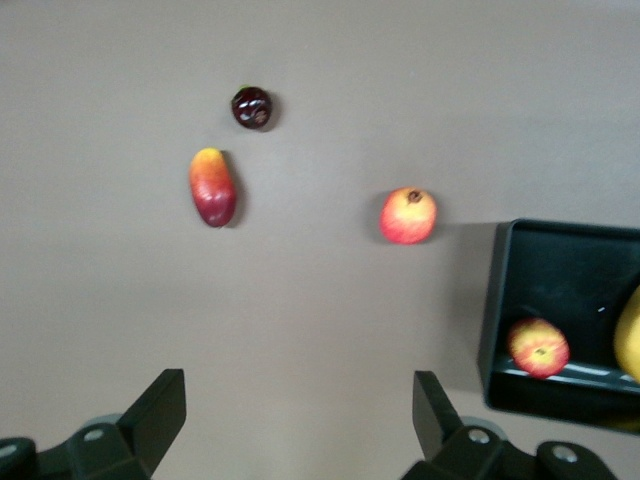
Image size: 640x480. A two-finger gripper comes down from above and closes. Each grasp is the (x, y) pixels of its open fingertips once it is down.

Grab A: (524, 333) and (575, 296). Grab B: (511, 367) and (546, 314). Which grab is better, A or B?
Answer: B

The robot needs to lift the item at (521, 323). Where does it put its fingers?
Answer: [[505, 363], [561, 324]]

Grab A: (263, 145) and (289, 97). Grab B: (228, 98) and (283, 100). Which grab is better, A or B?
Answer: B

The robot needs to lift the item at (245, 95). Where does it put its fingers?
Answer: [[243, 133], [268, 85]]

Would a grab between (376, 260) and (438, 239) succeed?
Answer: No

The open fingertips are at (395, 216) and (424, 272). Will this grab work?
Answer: No

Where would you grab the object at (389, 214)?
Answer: [[373, 221], [440, 212]]

